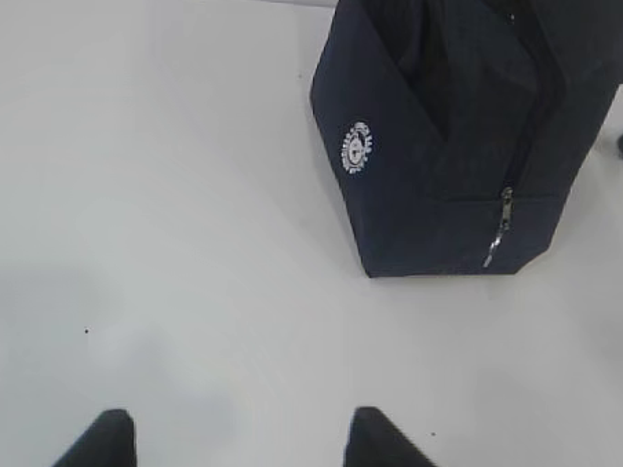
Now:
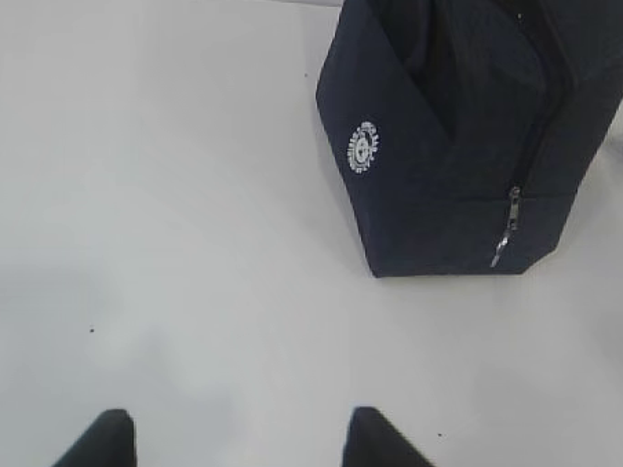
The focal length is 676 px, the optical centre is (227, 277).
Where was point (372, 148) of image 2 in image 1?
[366, 148]
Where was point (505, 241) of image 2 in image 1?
[497, 241]
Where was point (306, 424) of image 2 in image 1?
[300, 424]
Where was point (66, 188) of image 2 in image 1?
[61, 188]
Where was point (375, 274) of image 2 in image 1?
[369, 275]
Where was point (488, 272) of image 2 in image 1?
[481, 272]
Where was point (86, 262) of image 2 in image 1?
[80, 262]
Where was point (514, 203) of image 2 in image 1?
[507, 203]
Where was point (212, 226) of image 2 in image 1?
[207, 226]
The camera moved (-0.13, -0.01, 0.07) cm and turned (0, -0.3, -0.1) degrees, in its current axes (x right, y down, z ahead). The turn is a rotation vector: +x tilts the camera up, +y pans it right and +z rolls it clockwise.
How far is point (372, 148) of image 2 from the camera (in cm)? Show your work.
In image 1: (366, 148)
Lens distortion: small
Without the rotation = (366, 148) rotated by (0, 0.3, 0.1) degrees = (370, 148)
Disparity in x = 370 - 372 = -2 px, too small to triangulate
Estimated depth ~ 41.4 cm
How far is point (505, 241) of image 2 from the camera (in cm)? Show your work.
In image 1: (497, 241)
Lens distortion: small
Without the rotation = (497, 241) rotated by (0, 0.3, 0.1) degrees = (501, 241)
Disparity in x = 501 - 505 = -4 px, too small to triangulate
Estimated depth ~ 39.5 cm
